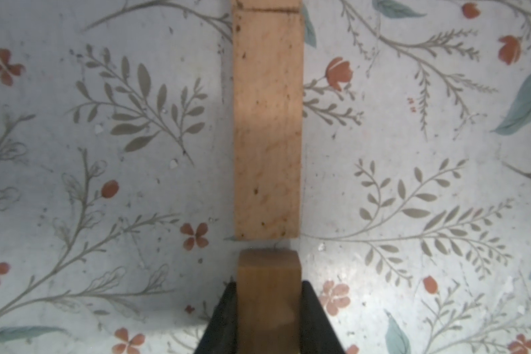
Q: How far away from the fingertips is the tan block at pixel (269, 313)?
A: 0.012 metres
